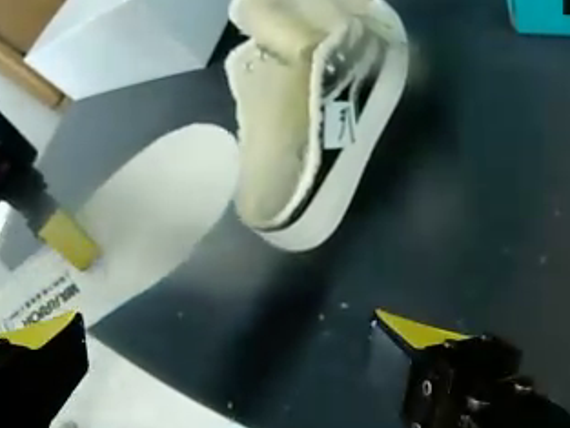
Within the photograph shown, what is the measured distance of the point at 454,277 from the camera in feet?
0.795

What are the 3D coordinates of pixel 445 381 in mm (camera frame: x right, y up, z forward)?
(34, -35, 70)

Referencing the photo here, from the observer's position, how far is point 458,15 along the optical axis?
1.060 ft

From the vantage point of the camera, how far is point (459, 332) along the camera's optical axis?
22.5cm

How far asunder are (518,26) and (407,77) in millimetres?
124

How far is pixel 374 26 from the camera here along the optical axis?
282 millimetres

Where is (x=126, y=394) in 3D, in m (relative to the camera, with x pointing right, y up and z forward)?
(-0.555, -0.679, 1.221)

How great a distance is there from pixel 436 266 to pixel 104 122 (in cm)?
52.8

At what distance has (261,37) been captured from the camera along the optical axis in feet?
0.937

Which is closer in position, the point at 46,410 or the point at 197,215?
the point at 46,410

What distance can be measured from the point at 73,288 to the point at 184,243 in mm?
83

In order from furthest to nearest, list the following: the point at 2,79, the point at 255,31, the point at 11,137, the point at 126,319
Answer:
the point at 2,79 > the point at 126,319 > the point at 255,31 > the point at 11,137

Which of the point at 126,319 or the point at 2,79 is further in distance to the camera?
the point at 2,79

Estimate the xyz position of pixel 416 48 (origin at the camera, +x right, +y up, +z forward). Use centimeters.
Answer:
(13.2, 15.5, 33.3)

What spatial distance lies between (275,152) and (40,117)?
1.436 metres

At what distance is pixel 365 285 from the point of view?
27.1 cm

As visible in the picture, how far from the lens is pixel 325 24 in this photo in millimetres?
282

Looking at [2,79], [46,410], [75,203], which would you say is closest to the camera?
[46,410]

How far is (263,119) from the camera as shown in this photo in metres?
0.303

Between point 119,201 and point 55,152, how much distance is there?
1.579ft

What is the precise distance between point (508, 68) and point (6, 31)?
1.505 meters

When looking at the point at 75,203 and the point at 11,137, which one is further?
the point at 75,203

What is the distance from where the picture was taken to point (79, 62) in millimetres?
529
